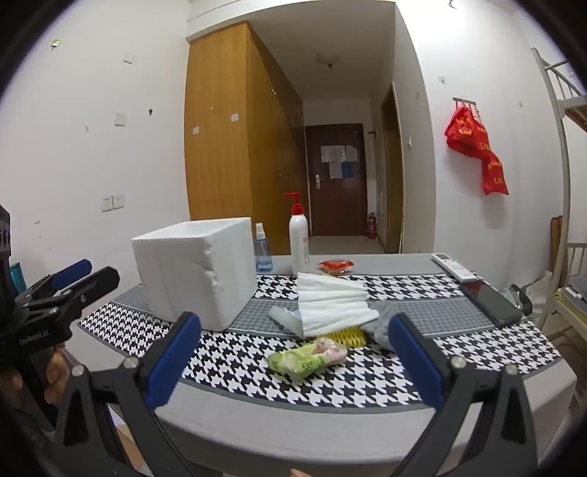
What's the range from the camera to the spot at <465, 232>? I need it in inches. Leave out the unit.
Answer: 47.2
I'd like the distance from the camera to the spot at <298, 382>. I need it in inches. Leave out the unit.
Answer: 9.2
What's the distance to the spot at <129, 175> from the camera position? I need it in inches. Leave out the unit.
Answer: 42.6
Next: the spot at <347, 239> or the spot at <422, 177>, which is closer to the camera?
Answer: spot at <422, 177>
